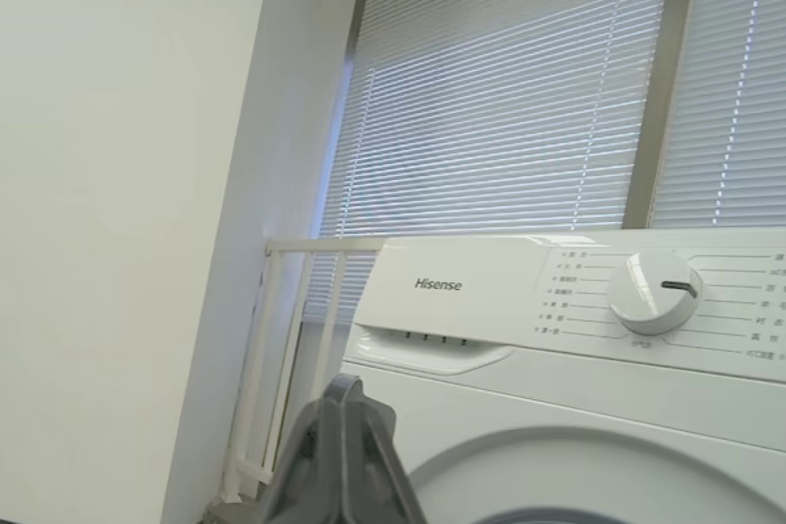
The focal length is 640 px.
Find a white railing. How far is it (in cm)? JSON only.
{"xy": [259, 423], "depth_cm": 179.5}
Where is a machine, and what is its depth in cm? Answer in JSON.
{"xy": [777, 443], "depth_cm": 33.7}
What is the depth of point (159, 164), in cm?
154.1
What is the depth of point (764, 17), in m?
1.13
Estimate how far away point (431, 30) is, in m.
1.71
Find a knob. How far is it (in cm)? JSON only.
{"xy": [655, 289], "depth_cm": 39.5}
